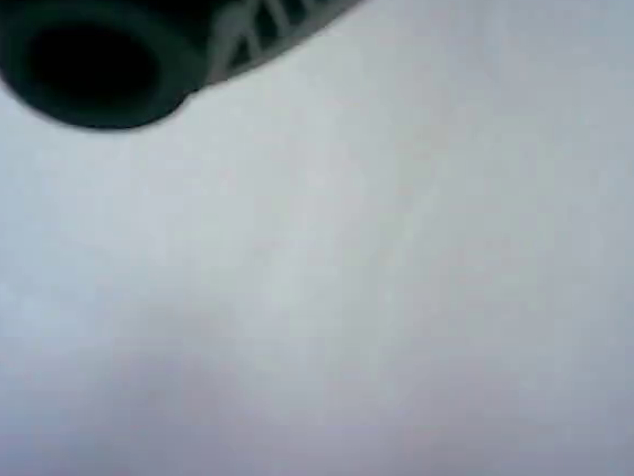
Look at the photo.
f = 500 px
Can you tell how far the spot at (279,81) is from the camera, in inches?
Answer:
6.8in
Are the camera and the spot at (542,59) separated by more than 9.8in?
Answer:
no
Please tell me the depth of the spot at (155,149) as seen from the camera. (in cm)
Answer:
18.6cm
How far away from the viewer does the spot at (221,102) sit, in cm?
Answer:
17.8cm
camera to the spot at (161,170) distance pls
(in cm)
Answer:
18.8cm
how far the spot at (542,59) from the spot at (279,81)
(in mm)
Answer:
89mm
